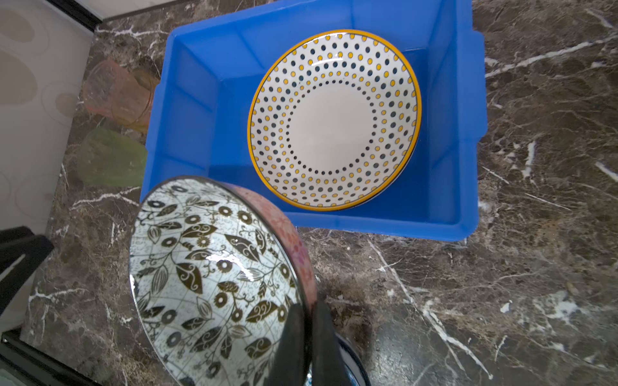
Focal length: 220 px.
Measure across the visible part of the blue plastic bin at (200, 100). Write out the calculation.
Actual span ≈ 37.9 cm
Edge pixels: (155, 92), (487, 123)
Span in the image = √((487 - 155)² + (123 - 92)²) = 333 px
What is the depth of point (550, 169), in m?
0.231
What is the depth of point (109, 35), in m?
0.523
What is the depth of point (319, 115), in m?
0.284
